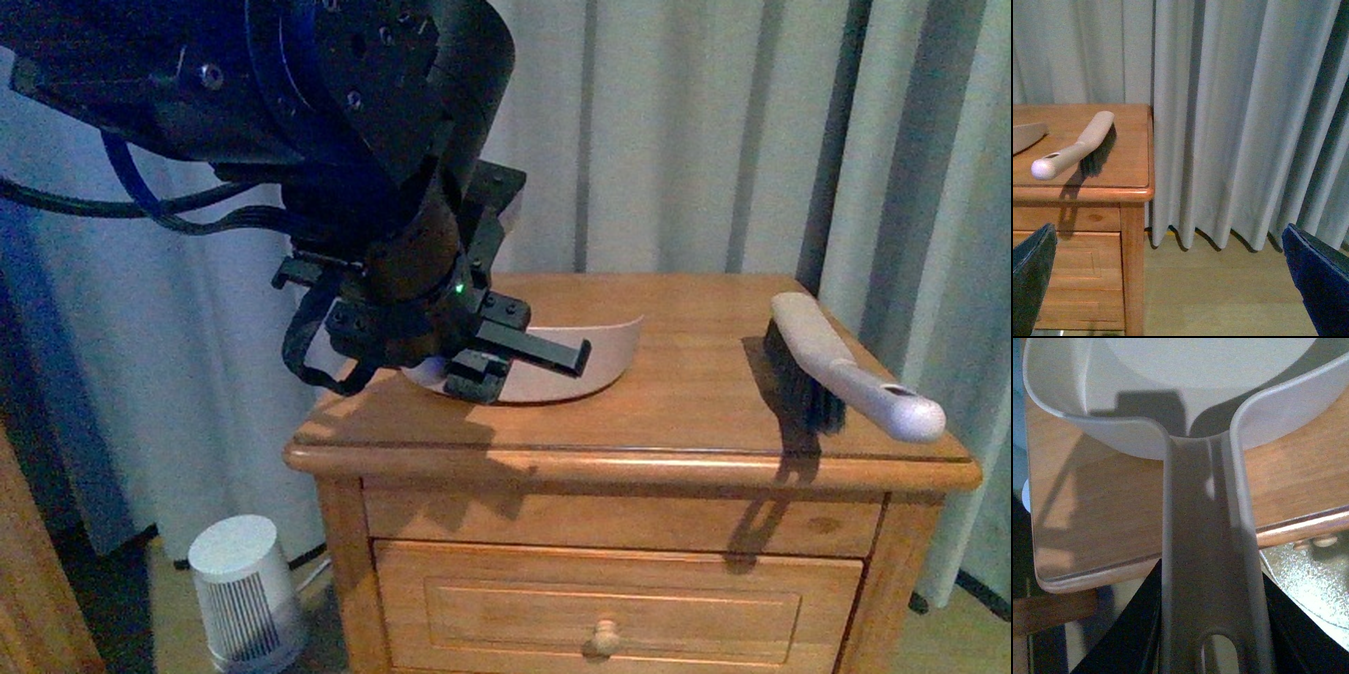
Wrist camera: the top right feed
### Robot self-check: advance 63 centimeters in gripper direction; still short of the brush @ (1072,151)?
no

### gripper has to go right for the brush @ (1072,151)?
no

